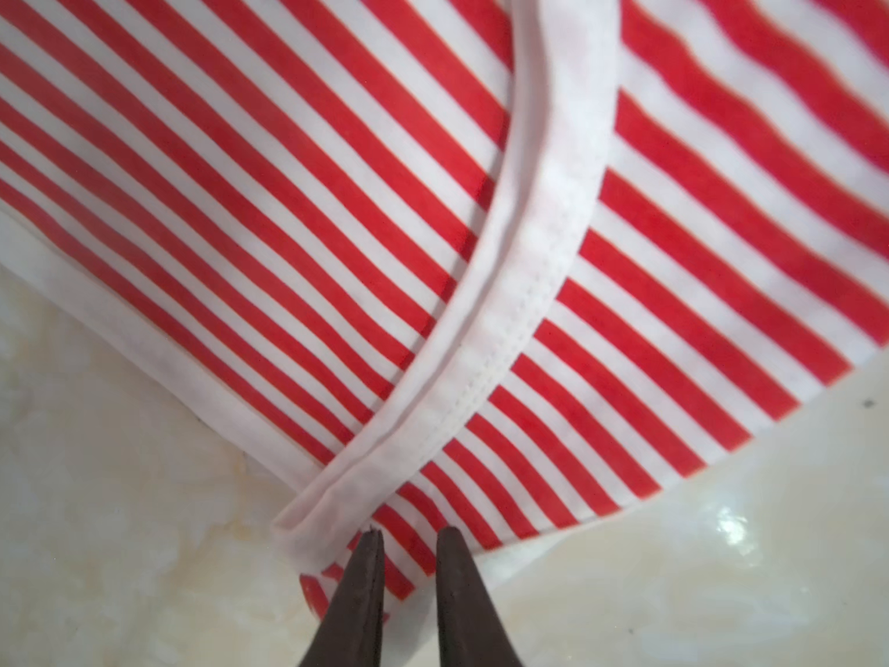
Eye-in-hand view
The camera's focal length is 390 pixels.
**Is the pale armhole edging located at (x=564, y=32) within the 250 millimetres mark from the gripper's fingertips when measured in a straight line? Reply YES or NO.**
YES

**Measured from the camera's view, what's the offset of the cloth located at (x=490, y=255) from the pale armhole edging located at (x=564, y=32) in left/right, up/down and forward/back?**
8 millimetres to the left, 29 millimetres down, 17 millimetres forward

